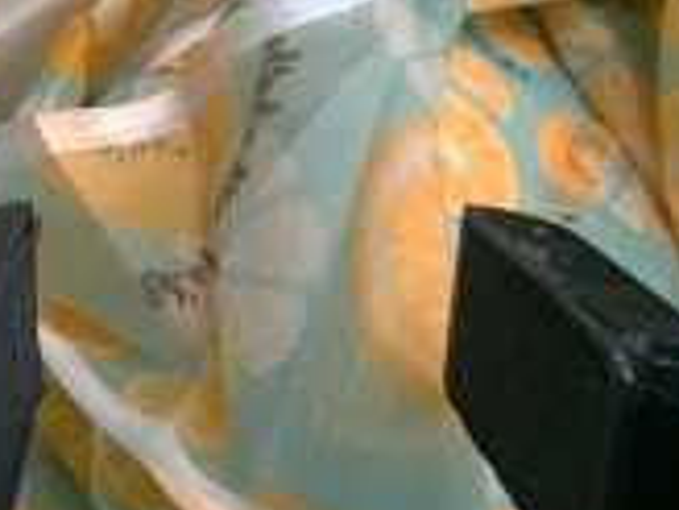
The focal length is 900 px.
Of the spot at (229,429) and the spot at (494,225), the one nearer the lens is the spot at (494,225).
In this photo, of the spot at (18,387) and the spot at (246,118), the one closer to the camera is the spot at (18,387).
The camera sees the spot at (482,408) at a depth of 107 millimeters.
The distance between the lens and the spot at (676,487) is 78 millimeters.
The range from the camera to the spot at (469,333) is 104 millimeters.
